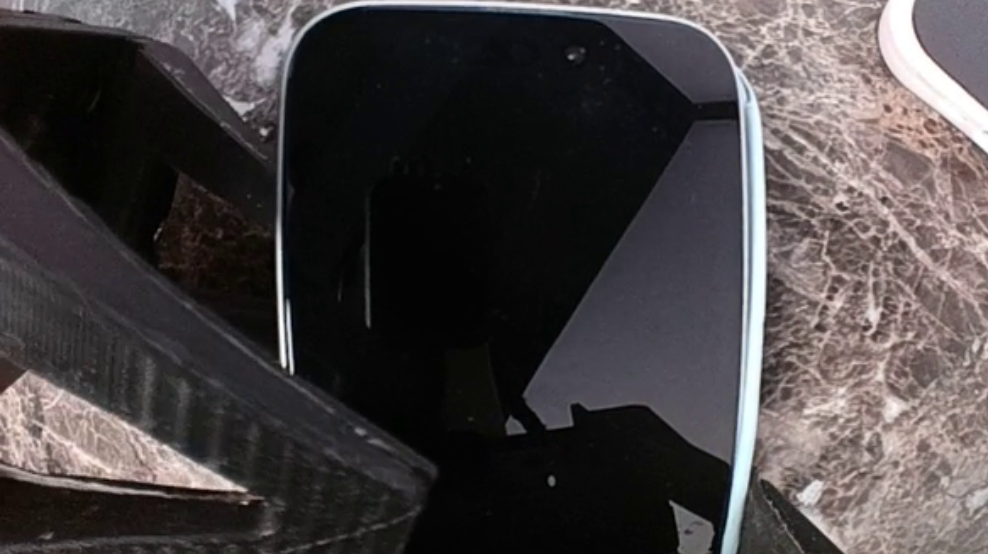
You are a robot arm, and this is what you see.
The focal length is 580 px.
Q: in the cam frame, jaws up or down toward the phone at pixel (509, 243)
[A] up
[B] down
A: A
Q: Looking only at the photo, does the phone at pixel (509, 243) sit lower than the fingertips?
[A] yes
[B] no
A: B
